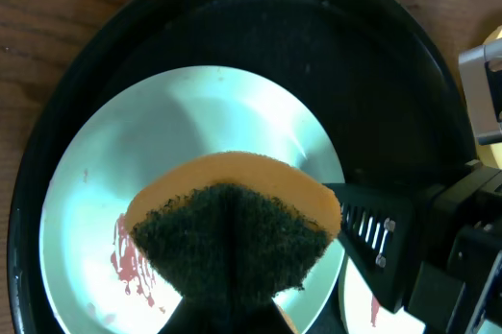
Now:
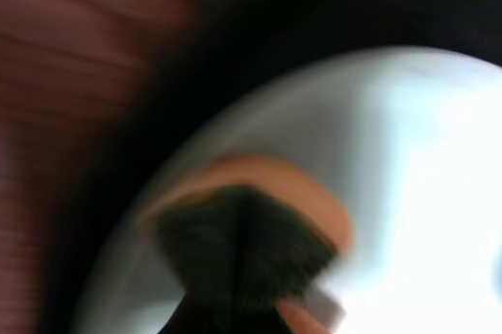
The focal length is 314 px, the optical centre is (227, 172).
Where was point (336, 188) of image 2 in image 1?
[172, 148]
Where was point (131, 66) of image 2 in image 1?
[31, 106]
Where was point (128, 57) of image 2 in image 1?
[28, 102]
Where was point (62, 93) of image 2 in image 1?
out of view
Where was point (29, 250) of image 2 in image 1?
out of view
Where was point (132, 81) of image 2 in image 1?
[34, 114]
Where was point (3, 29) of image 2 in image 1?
out of view
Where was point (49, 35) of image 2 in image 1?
out of view
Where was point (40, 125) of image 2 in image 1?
out of view
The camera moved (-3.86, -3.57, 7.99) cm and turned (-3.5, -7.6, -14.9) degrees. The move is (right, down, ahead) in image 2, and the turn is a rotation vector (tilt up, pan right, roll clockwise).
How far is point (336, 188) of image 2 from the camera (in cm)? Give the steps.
In image 1: (172, 148)
Lens distortion: small
Corrected for the turn = (172, 148) rotated by (3.5, 7.6, 14.9) degrees = (224, 121)
Shift in x = 224 - 336 = -112 px
Pixels from centre = 224 - 227 = -3 px
Depth = (focal length * move right - pixels from centre * move ahead) / shift = (314 * (-3.86) - (-3) * 7.99) / (-112) = (-1212.04 - (-23.97)) / (-112) = -1188.07 / (-112) = 10.6 cm
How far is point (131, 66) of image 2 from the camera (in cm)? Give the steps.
In image 1: (31, 106)
Lens distortion: small
Corrected for the turn = (31, 106) rotated by (3.5, 7.6, 14.9) degrees = (105, 50)
Shift in x = 105 - 131 = -26 px
Pixels from centre = 105 - 227 = -122 px
Depth = (focal length * move right - pixels from centre * move ahead) / shift = (314 * (-3.86) - (-122) * 7.99) / (-26) = (-1212.04 - (-974.78)) / (-26) = -237.26 / (-26) = 9.1 cm
